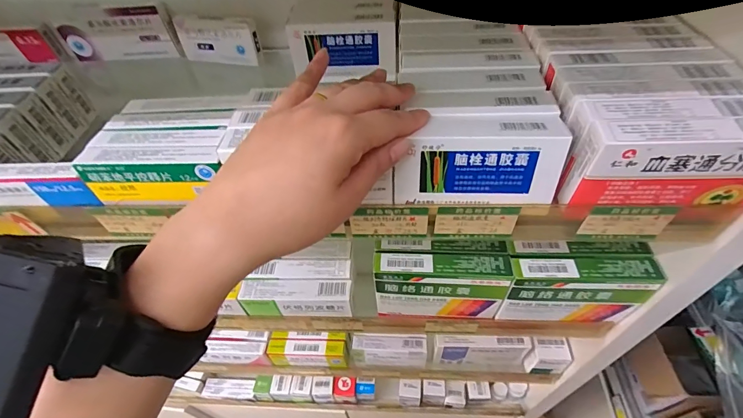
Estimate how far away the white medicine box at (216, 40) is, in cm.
45.4
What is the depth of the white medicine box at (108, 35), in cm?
47.2
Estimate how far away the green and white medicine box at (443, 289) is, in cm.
38.7
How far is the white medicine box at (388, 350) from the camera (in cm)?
55.5
